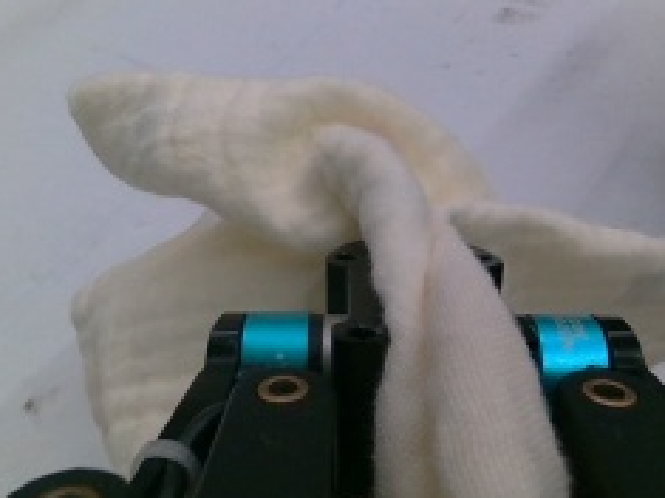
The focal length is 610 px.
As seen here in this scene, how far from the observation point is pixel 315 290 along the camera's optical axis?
123mm

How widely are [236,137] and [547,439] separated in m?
0.07

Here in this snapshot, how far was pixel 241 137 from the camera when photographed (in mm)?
112

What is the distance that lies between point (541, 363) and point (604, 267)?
4.4 centimetres

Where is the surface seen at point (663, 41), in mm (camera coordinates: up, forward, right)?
(129, 375, 205)

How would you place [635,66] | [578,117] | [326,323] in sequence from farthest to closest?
[635,66]
[578,117]
[326,323]

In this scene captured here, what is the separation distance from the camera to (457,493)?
0.213 ft

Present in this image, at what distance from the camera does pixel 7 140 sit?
308 millimetres

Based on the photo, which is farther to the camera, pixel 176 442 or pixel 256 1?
pixel 256 1

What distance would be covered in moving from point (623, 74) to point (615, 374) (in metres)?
0.33

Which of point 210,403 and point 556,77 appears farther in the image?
point 556,77

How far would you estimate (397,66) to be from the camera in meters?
0.35

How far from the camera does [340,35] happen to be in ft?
1.22

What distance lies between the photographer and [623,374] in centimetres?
7.4

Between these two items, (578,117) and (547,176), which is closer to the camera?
(547,176)

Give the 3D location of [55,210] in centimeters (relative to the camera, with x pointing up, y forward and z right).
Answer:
(1.7, 28.2, -12.6)

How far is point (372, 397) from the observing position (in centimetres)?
8.2

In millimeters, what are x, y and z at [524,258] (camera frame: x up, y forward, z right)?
(-2, 114, 36)

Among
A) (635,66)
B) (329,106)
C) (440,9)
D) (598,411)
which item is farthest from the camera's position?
(440,9)

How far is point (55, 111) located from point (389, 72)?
18.1 cm

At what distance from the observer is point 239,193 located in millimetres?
110

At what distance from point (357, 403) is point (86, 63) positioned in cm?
32.2

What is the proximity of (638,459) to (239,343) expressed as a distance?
5.2 centimetres
